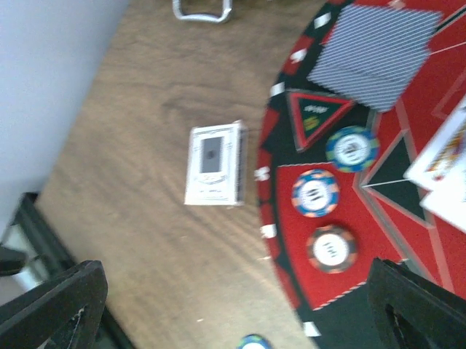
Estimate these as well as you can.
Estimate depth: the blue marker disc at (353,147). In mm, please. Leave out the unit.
245
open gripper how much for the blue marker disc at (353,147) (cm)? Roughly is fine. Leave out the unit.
4
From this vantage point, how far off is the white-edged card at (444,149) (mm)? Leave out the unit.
221
